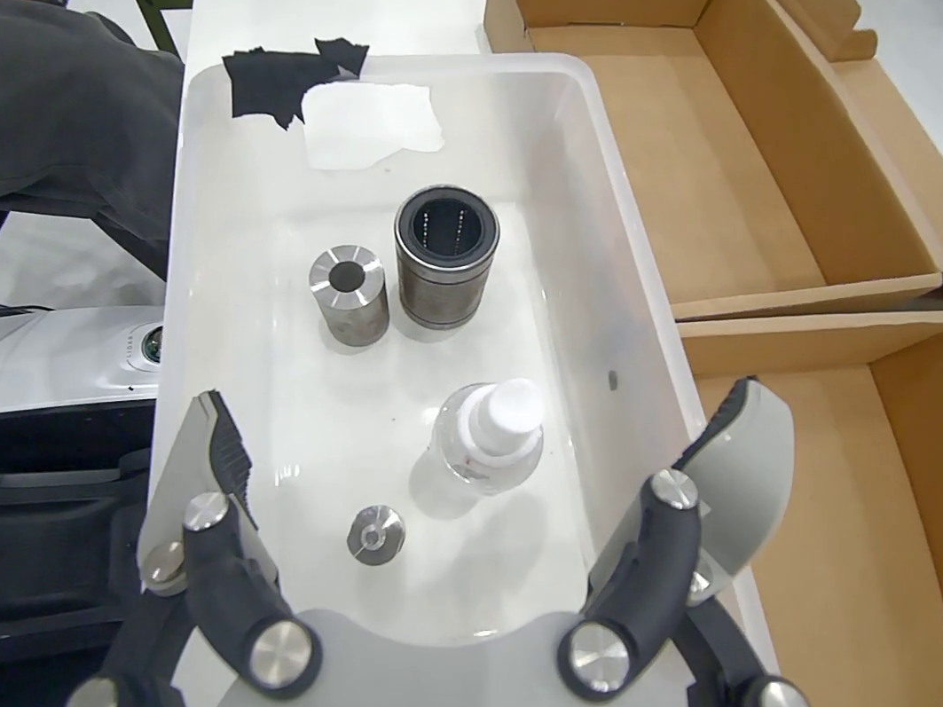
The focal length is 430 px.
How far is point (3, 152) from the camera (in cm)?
35.8
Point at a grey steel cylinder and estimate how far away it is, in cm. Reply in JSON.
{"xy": [349, 291], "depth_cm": 21.3}
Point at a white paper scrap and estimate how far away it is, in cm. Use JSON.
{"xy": [373, 128], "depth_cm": 23.2}
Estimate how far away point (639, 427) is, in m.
0.187
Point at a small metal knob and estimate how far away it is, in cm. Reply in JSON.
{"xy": [377, 532], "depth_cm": 18.0}
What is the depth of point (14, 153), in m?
0.364
